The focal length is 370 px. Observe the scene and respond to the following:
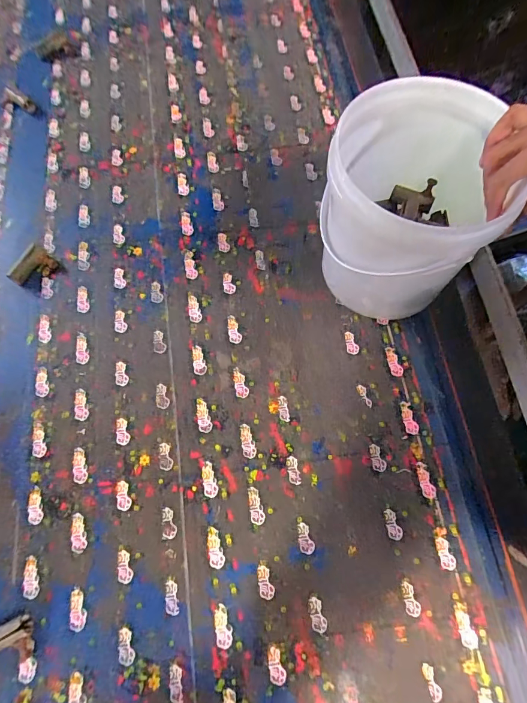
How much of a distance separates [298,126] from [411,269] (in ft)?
1.359

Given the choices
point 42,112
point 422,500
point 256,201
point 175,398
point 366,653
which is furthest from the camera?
point 42,112

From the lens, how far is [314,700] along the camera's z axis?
33.8 centimetres

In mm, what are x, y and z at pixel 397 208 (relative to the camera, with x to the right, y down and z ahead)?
(185, -193, 533)

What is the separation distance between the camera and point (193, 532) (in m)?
0.409

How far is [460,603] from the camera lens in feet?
1.207

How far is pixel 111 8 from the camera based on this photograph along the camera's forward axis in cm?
88.5

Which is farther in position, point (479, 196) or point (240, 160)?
point (240, 160)

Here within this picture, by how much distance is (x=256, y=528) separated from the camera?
0.408 meters

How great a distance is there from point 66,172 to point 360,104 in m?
0.483

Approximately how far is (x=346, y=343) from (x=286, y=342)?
0.081m

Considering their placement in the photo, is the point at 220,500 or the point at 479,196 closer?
the point at 220,500

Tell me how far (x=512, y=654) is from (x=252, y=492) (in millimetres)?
320

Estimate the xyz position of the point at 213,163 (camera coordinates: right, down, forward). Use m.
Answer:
(-0.079, -0.298, 0.643)

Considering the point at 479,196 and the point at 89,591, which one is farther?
the point at 479,196

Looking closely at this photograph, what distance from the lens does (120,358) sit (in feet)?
1.657

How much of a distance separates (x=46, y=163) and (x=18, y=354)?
35.3 cm

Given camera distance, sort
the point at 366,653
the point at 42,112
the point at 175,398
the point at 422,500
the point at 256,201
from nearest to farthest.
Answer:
the point at 366,653
the point at 422,500
the point at 175,398
the point at 256,201
the point at 42,112

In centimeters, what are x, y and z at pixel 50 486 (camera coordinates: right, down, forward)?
(-25.2, 16.2, 43.7)

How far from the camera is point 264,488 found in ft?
1.395

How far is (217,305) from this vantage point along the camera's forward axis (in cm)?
53.0

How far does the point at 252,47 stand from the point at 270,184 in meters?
0.357

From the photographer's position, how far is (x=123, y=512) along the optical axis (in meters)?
0.421
